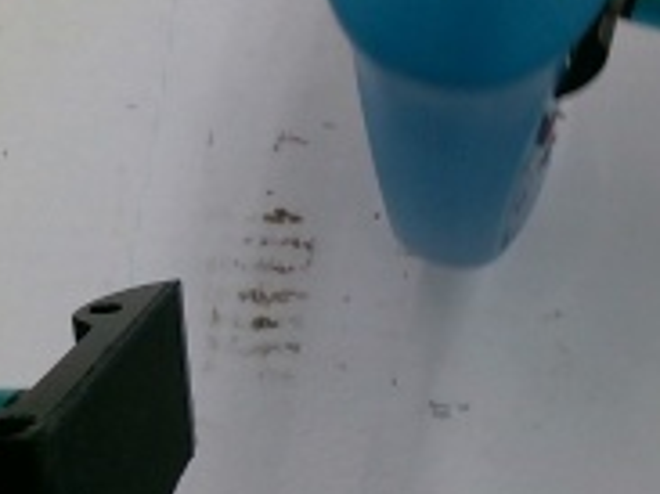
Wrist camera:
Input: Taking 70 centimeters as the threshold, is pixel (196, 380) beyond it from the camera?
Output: no
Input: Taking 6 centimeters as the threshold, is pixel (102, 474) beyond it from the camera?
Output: yes
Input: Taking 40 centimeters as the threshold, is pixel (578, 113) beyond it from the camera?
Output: no
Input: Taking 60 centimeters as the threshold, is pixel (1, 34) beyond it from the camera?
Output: no
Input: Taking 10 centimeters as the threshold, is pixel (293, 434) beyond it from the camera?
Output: yes
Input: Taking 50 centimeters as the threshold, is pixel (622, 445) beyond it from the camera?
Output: no
